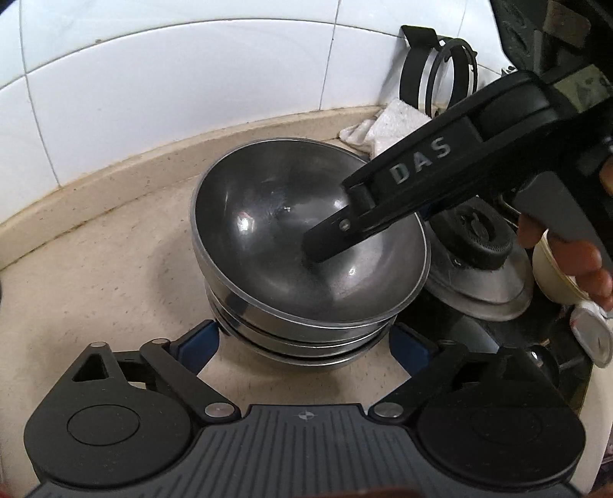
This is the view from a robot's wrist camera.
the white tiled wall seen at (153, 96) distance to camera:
20 cm.
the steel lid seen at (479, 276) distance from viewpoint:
22 cm.
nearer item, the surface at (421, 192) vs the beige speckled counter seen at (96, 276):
The surface at (421, 192).
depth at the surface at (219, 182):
13 cm.
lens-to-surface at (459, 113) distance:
6 cm.
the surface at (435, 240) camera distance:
25 cm.
